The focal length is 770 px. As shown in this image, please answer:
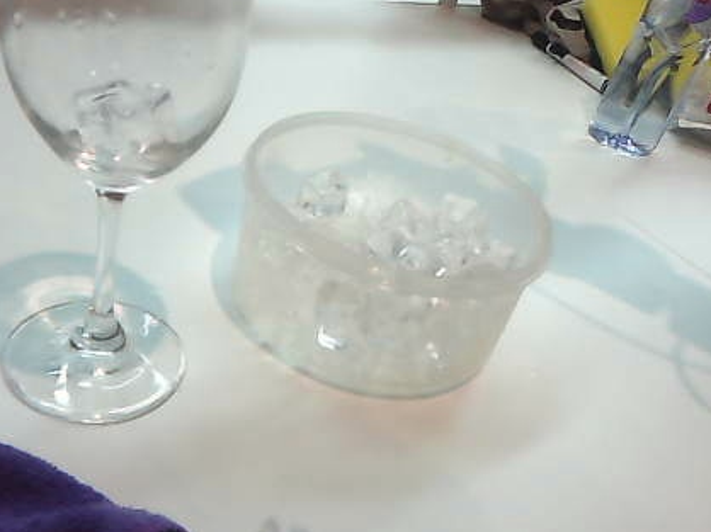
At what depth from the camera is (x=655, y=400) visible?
403 millimetres

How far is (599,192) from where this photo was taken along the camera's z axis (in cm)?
60.1

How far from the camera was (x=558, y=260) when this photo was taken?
0.496m

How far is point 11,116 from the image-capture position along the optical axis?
1.527 ft

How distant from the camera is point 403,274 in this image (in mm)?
315

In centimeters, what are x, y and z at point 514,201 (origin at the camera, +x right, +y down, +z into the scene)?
(8.3, -3.4, 40.4)

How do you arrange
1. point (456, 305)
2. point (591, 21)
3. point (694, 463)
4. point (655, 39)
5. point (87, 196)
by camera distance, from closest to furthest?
point (456, 305) → point (694, 463) → point (87, 196) → point (655, 39) → point (591, 21)

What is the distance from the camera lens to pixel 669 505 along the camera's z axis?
0.345 metres

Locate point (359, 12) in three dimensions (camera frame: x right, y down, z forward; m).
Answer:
(0.005, -0.269, 0.818)

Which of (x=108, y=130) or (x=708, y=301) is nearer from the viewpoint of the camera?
(x=108, y=130)

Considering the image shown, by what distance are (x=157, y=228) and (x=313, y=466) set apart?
17.0 cm

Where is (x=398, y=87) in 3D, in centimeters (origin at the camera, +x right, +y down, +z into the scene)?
(3.8, -15.7, 67.5)

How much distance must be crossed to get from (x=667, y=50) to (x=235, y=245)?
427 mm

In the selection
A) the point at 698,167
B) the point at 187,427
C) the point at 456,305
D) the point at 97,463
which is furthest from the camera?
the point at 698,167

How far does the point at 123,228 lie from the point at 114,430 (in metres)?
0.139

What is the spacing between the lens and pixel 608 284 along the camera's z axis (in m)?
0.488

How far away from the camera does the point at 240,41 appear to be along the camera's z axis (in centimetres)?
23.9

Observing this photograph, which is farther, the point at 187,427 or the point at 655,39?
the point at 655,39

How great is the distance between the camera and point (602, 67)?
2.682 ft

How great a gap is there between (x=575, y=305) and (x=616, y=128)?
0.940 feet

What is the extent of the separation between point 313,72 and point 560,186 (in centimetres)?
22.7

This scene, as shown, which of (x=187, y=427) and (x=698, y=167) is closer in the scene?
(x=187, y=427)

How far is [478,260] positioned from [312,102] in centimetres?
25.8
